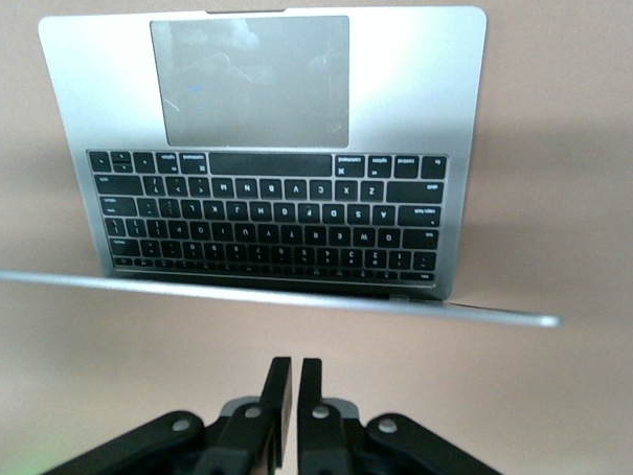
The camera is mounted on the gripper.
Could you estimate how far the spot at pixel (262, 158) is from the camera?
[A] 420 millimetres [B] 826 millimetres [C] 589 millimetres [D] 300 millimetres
[D]
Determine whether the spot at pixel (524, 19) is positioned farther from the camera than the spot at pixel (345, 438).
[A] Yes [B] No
[A]
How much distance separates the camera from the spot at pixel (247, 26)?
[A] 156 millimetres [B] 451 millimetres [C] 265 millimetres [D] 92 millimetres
[C]
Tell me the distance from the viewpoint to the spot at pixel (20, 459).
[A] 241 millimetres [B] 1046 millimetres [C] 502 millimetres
[C]
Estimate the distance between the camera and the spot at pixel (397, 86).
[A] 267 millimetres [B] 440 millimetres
[A]
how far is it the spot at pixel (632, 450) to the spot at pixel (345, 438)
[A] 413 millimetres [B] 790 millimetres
[A]
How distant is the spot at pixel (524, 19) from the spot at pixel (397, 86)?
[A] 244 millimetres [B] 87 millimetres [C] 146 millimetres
[B]
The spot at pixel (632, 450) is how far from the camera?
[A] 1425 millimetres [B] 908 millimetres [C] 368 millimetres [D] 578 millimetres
[C]
